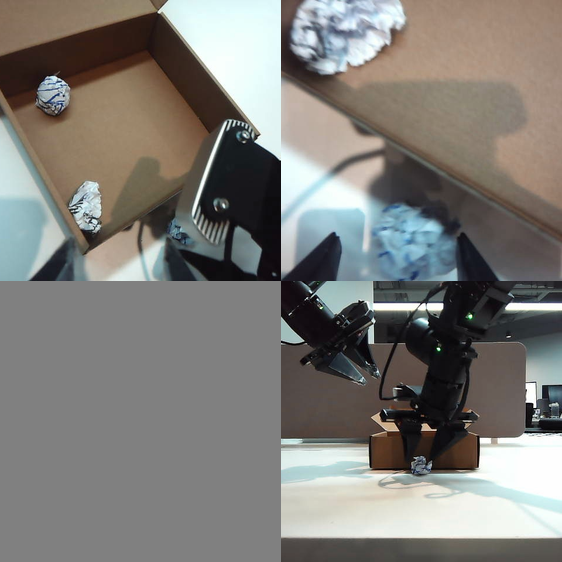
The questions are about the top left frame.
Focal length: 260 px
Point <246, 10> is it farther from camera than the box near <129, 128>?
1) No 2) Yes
2
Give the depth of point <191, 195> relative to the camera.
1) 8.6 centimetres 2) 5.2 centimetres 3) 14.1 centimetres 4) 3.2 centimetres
3
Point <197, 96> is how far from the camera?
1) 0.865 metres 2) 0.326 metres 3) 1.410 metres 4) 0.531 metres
2
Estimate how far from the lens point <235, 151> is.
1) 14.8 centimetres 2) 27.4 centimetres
1
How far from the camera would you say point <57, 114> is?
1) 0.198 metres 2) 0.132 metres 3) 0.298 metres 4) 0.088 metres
3
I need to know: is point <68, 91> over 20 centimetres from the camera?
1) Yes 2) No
1
